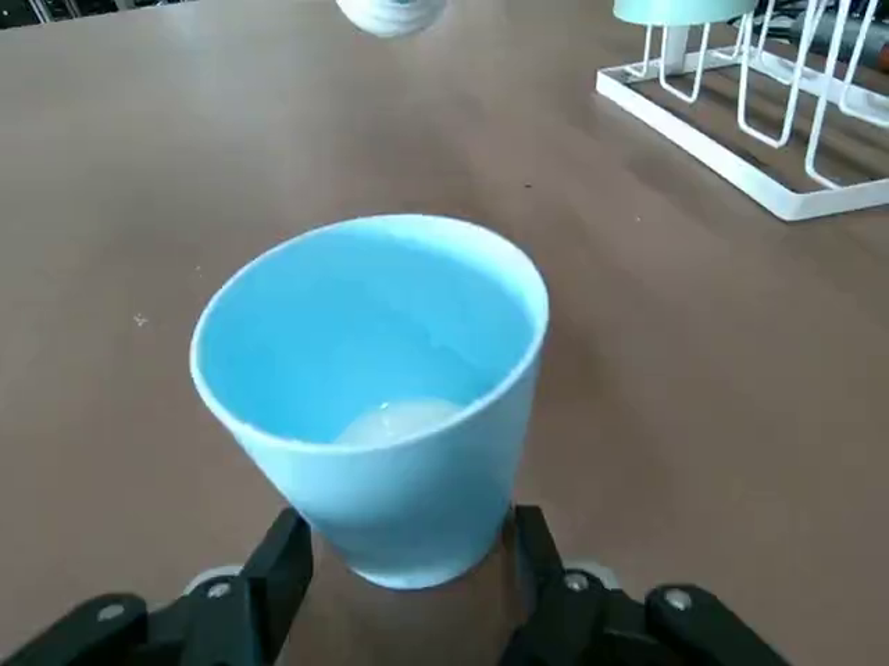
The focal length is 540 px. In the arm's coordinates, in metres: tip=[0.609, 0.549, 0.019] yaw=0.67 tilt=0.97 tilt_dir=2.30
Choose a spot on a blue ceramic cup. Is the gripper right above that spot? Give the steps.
Blue ceramic cup: pixel (374, 401)
Where the gripper would land: (422, 544)
Gap right in the image: about -0.012 m
Gap up in the image: about 0.034 m
Image right, in the arm's axes = (cos(yaw), sin(yaw)) = (cos(0.67), sin(0.67)) = (0.784, 0.621)
Image up, in the arm's axes = (-sin(yaw), cos(yaw)) = (-0.621, 0.784)
Move = gap right * image right + gap up * image up = -0.012 * (0.784, 0.621) + 0.034 * (-0.621, 0.784) = (-0.031, 0.019) m
Target = tip + move = (0.609, 0.549) + (-0.031, 0.019) = (0.578, 0.568) m
Distance to move = sqrt((-0.031)^2 + 0.019^2) = 0.036 m
Lined up (within 0.02 m)? 0.036 >= 0.02, so no
